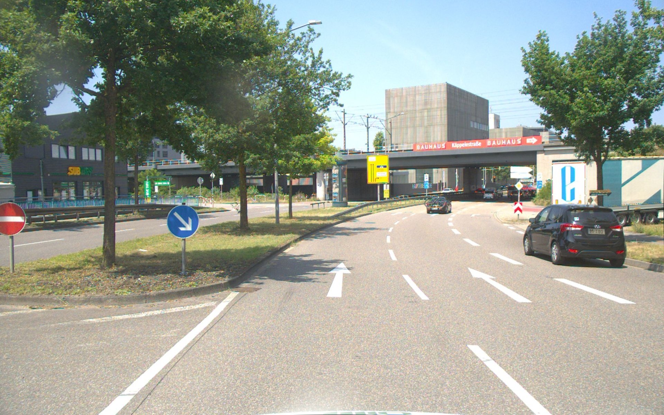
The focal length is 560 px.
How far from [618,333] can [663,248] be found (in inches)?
462

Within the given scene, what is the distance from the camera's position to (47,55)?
884cm

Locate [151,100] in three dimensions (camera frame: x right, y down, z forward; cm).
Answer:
(-403, -215, 1209)

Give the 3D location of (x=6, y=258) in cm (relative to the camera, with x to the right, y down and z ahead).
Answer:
(-862, 134, 1452)

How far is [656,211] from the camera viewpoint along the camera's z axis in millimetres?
34817

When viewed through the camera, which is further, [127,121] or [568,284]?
[127,121]

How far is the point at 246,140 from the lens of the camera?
2144 centimetres

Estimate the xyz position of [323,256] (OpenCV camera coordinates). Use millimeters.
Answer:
(-400, 1399, 15602)

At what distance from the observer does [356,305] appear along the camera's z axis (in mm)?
8456

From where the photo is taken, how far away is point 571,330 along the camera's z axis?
7051mm

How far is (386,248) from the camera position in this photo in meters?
18.6

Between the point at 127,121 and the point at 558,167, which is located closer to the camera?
the point at 127,121

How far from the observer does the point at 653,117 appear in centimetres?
2092

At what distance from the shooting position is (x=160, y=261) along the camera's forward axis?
13331 mm

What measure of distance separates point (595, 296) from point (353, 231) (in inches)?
669

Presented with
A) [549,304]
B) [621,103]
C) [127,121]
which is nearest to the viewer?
[549,304]

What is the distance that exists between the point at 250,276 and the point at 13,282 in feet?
13.7

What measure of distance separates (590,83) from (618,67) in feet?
3.74

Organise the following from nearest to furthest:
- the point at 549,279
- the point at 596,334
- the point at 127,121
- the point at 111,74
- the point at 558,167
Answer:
the point at 596,334, the point at 111,74, the point at 549,279, the point at 127,121, the point at 558,167

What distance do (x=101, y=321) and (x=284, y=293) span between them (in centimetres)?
308

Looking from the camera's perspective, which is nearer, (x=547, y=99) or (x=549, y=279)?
(x=549, y=279)

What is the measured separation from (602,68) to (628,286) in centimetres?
1180

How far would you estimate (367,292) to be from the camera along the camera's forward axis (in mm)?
9698
